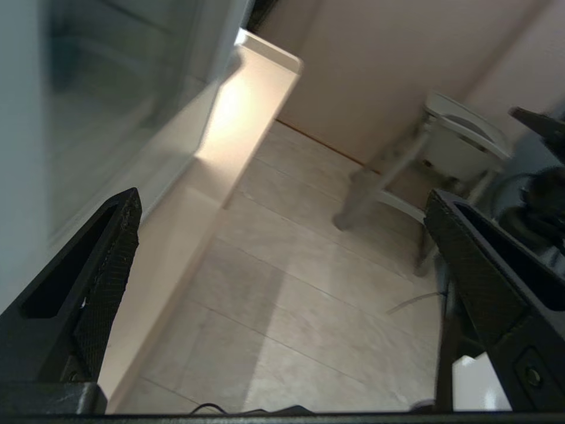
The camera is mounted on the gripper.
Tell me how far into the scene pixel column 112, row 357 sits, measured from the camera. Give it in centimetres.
About 33.4 cm

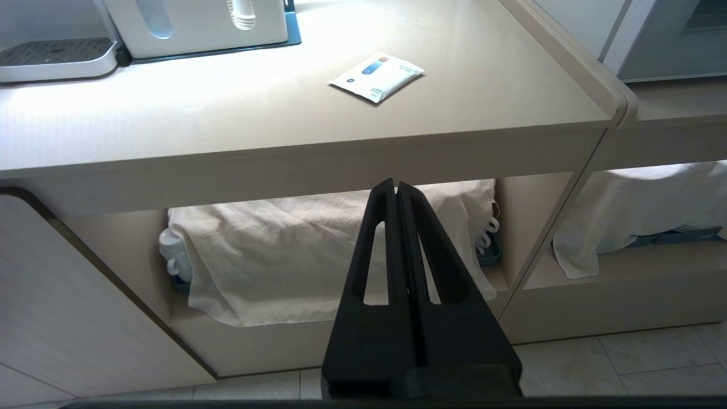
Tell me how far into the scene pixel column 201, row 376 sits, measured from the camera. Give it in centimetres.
About 105.7 cm

